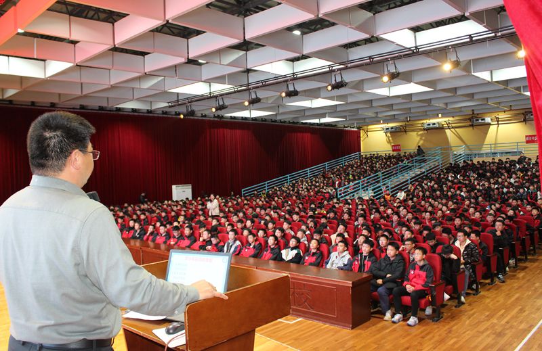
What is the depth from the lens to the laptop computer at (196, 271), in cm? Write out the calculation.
Edges: (167, 265), (229, 274)
Physical span across the view ≈ 31.3 cm
Span in pixels = √((229 - 167)² + (274 - 265)²) = 63 px
Focal length ≈ 400 px
Depth = focal length × physical span / span in pixels = 400 × 31.3 / 63 = 198.7 cm
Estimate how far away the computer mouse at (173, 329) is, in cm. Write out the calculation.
Edges: (165, 329), (184, 326)
Physical span across the view ≈ 8.9 cm
Span in pixels = √((184 - 165)² + (329 - 326)²) = 19 px
Depth = focal length × physical span / span in pixels = 400 × 8.9 / 19 = 187.4 cm
